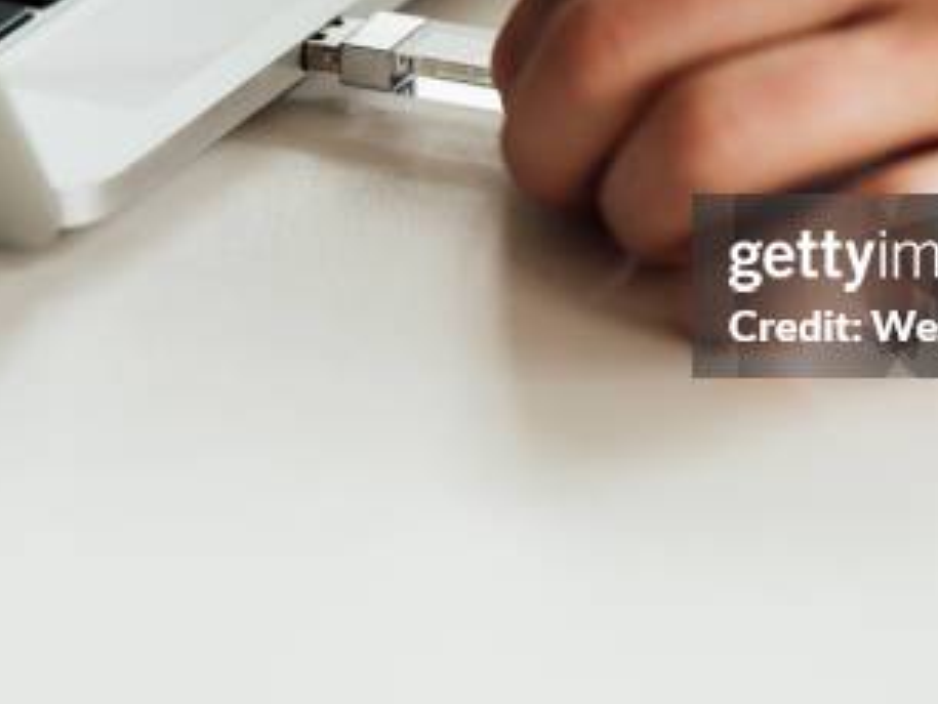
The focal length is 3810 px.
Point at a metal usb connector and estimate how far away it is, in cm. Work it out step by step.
Pixel: (407, 59)
Edge pixels: (302, 44), (487, 72)
Size in pixels = √((487 - 302)² + (72 - 44)²) = 187 px
Physical size ≈ 3.2 cm
Distance = focal length × physical size / size in pixels = 3810 × 3.2 / 187 = 65.2 cm
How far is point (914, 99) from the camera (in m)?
0.582
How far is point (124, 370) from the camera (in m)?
0.591
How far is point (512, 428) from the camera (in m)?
0.574
